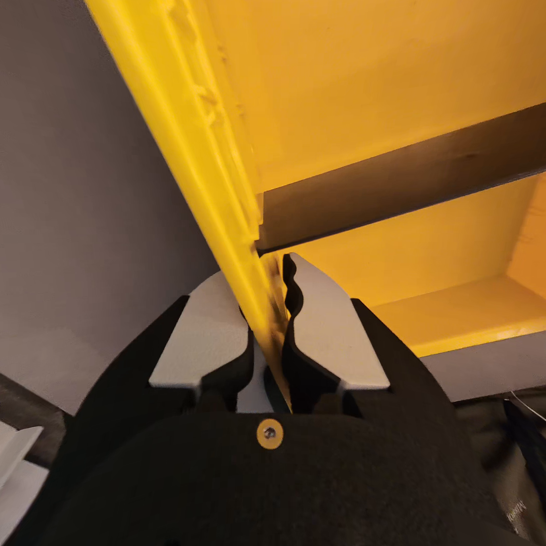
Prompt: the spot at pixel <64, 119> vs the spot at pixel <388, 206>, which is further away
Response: spot at pixel <64, 119>

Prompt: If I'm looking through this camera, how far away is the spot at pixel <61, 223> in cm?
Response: 15.6

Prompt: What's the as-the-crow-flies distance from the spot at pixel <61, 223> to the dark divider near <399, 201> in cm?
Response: 20.7

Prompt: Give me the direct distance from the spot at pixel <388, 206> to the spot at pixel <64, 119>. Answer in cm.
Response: 17.5

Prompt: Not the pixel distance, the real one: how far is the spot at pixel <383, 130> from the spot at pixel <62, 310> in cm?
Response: 28.0

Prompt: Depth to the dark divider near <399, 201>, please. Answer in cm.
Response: 9.9

